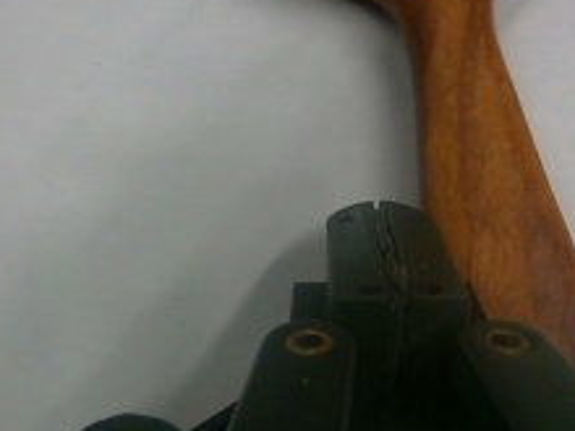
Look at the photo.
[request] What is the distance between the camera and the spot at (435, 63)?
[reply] 9.7 cm
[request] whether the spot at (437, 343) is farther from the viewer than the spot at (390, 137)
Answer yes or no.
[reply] no
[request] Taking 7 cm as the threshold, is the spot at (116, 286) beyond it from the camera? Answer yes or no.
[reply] yes
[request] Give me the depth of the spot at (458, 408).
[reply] 7.2 cm
